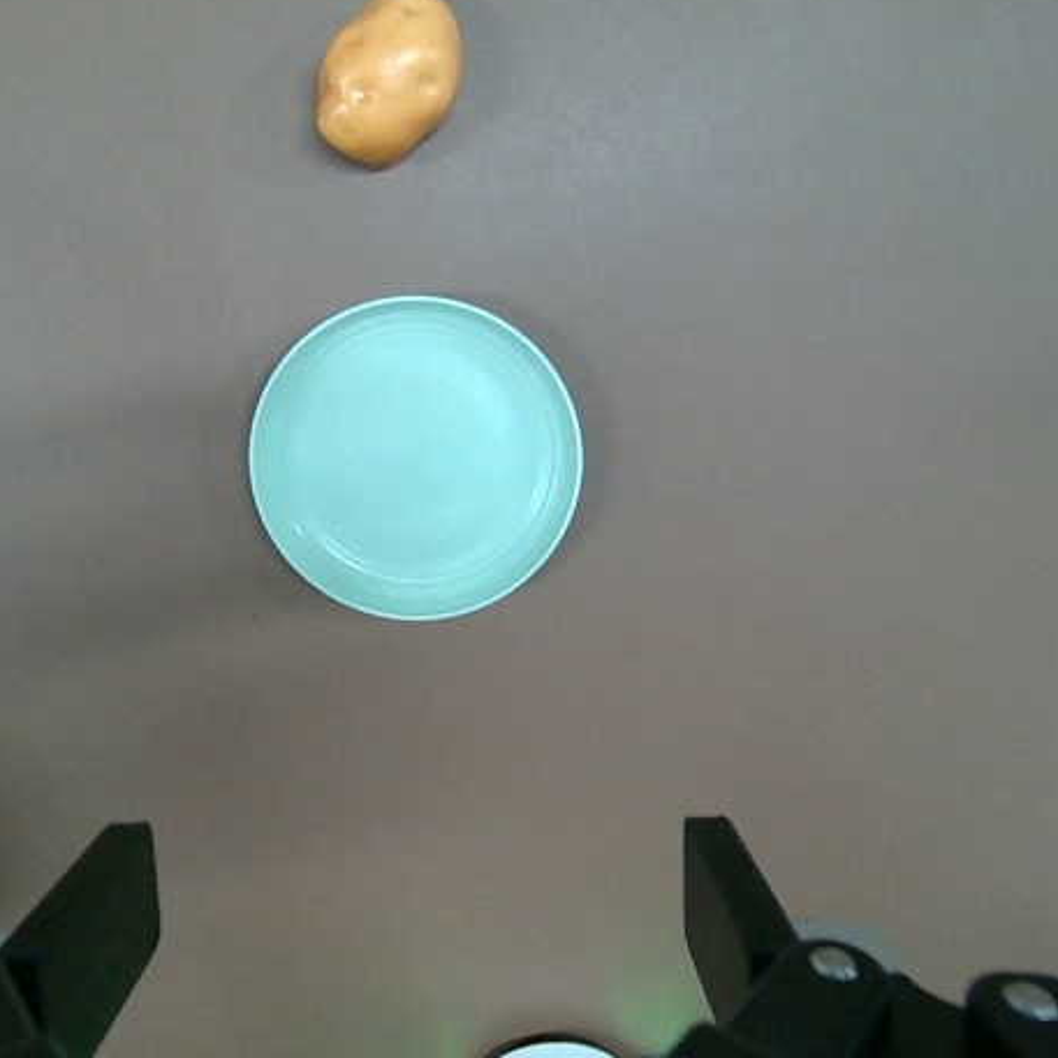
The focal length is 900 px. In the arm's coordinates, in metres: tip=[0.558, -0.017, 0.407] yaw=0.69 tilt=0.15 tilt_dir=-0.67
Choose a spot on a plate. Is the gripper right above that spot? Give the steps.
Plate: pixel (415, 443)
Going straight down, the gripper lands at: (449, 411)
Gap right in the picture ≈ -0.021 m
Gap up in the picture ≈ -0.019 m
Picture right, in the arm's axes = (cos(yaw), sin(yaw)) = (cos(0.69), sin(0.69)) = (0.771, 0.637)
Picture up, in the arm's axes = (-sin(yaw), cos(yaw)) = (-0.637, 0.771)
Move = gap right × picture right + gap up × picture up = -0.021 × (0.771, 0.637) + (-0.019) × (-0.637, 0.771) = (-0.004, -0.028) m
Goal = tip + move = (0.558, -0.017) + (-0.004, -0.028) = (0.554, -0.045) m
Distance to move = √((-0.004)² + (-0.028)²) = 0.028 m
Lined up (within 0.02 m)? 0.028 ≥ 0.02, so no
